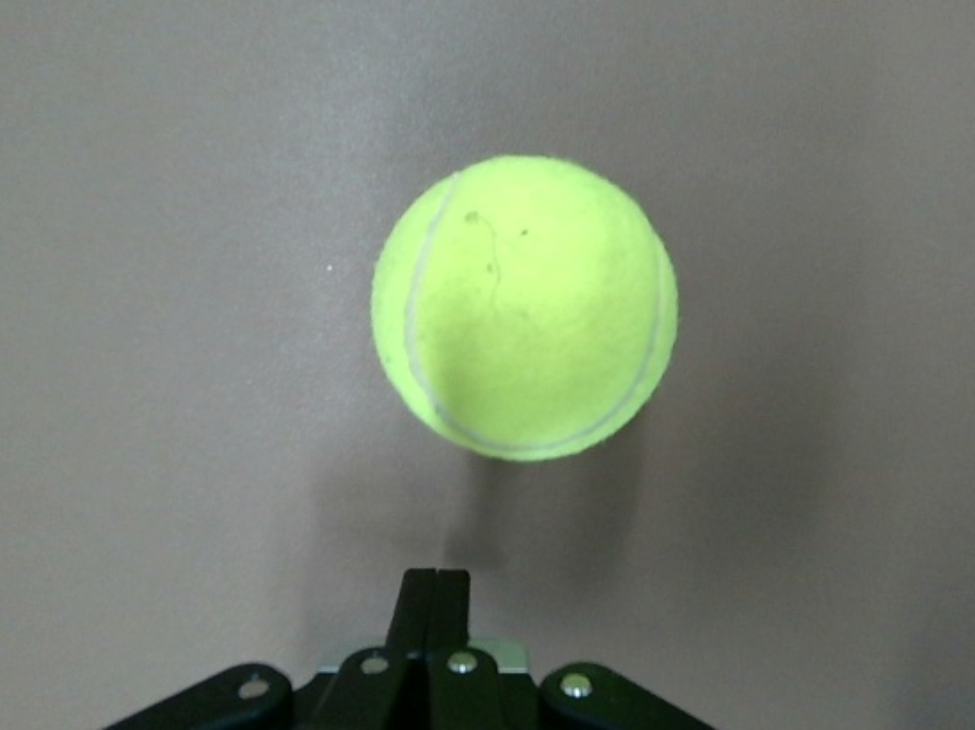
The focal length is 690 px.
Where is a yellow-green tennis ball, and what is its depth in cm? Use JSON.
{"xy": [526, 297], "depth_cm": 12.7}
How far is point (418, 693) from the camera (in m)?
0.125
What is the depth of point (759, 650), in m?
0.185
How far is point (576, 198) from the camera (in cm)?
13.3
